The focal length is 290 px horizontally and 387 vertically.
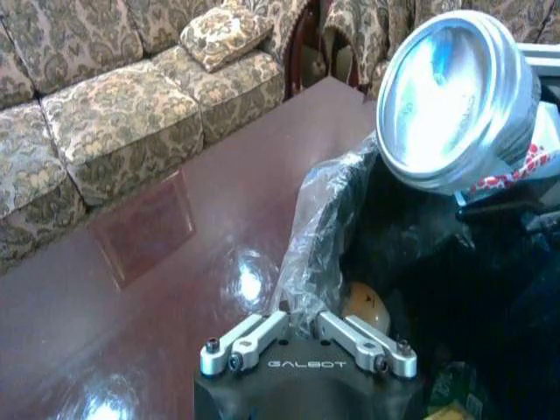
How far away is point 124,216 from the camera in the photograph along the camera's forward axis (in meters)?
0.86

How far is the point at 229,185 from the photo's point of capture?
3.051 feet

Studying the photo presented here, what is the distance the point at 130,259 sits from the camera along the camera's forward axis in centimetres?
76.7

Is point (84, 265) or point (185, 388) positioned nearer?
point (185, 388)

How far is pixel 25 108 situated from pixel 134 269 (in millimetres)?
1120

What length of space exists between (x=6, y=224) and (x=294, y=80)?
1.41 metres

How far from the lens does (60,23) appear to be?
4.543 ft

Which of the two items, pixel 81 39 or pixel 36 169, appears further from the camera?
pixel 81 39

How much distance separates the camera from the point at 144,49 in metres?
1.66

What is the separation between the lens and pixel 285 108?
1.20 meters

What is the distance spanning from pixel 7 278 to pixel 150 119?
2.274ft

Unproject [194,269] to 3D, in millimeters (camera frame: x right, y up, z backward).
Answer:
(-231, -111, -743)

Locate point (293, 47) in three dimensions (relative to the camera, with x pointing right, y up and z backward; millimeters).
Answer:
(59, 706, -1627)

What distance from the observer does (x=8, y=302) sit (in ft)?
2.30

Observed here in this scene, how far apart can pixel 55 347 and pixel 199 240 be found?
0.36 meters

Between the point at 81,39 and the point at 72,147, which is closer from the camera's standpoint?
the point at 72,147

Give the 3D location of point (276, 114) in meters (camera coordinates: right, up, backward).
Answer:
(-0.030, 0.300, -1.163)

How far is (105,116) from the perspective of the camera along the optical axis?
124.5 cm

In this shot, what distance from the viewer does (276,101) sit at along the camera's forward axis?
162.5 centimetres

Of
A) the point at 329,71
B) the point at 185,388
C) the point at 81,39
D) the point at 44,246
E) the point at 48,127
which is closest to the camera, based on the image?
the point at 185,388

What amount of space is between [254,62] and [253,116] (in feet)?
0.76

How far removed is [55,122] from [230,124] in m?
0.77

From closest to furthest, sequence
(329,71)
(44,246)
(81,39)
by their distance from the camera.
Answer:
(44,246), (81,39), (329,71)
